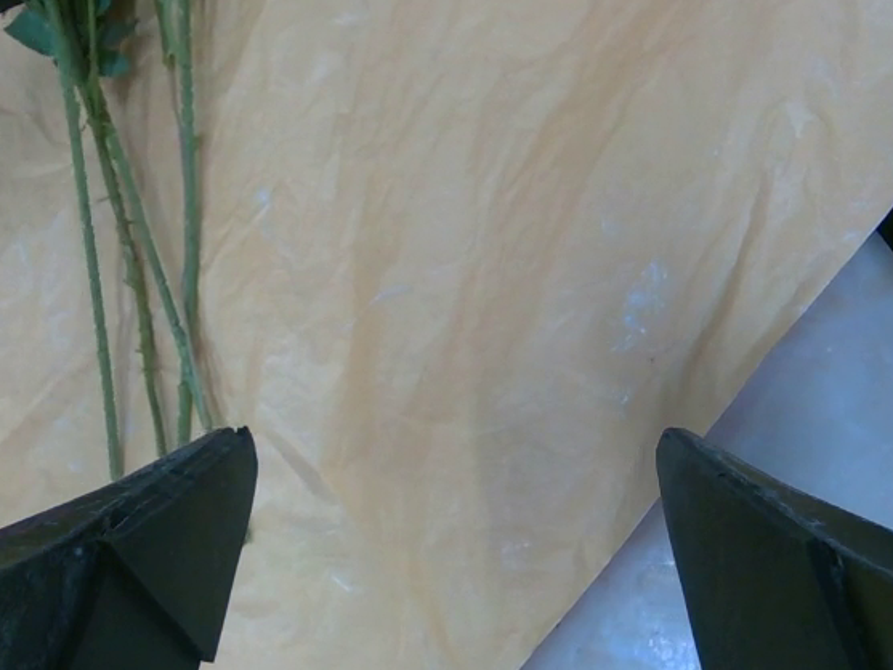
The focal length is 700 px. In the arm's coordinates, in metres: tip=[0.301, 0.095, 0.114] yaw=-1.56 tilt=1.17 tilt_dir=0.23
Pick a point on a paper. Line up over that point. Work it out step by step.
Paper: at (560, 162)
Where the gripper would land: (563, 466)
Offset right in the image ≈ 0.004 m
Offset up in the image ≈ 0.101 m
Image right, in the arm's axes = (cos(yaw), sin(yaw)) = (cos(-1.56), sin(-1.56)) = (0.011, -1.000)
Image up, in the arm's axes = (-sin(yaw), cos(yaw)) = (1.000, 0.011)
Move = offset right × image right + offset up × image up = 0.004 × (0.011, -1.000) + 0.101 × (1.000, 0.011) = (0.101, -0.003) m
Goal = tip + move = (0.301, 0.095) + (0.101, -0.003) = (0.402, 0.092) m
Length of the move = √(0.101² + (-0.003)²) = 0.101 m
Lined up before the move (within 0.02 m)? 0.101 ≥ 0.02, so no
